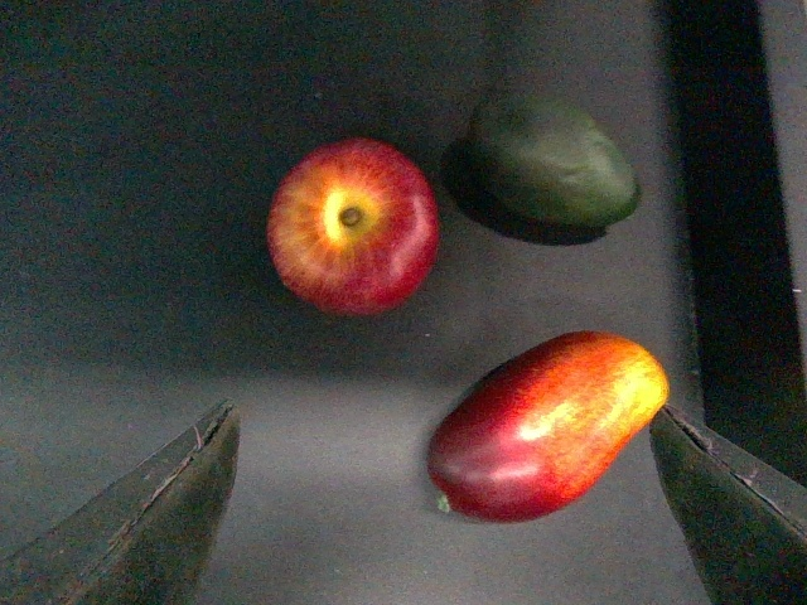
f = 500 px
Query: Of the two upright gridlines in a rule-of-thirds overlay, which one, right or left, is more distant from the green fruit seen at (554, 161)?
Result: left
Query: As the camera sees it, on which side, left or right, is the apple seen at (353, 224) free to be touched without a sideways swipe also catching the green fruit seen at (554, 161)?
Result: left
